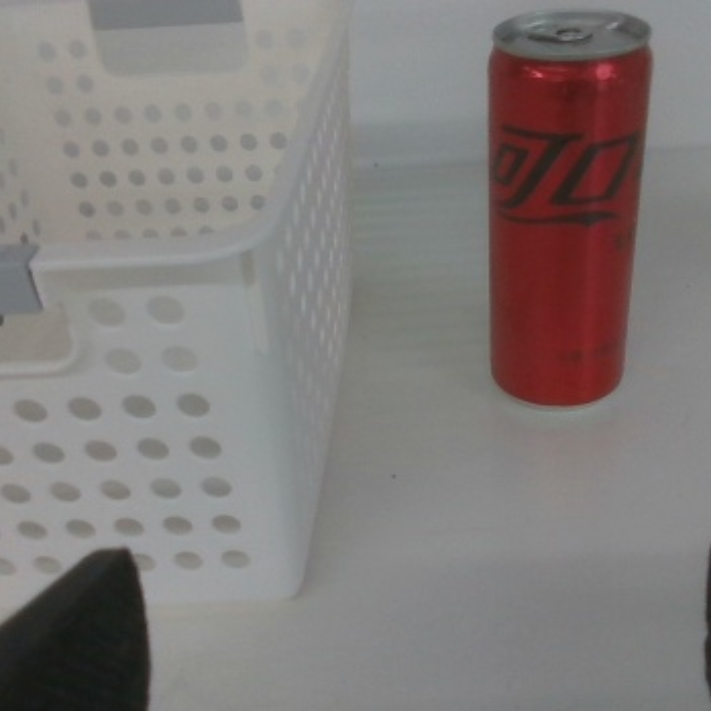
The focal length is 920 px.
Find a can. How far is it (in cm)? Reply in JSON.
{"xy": [571, 64], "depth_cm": 29.0}
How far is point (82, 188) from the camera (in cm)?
46.4
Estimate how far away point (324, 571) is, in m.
0.311
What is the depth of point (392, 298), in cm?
46.4
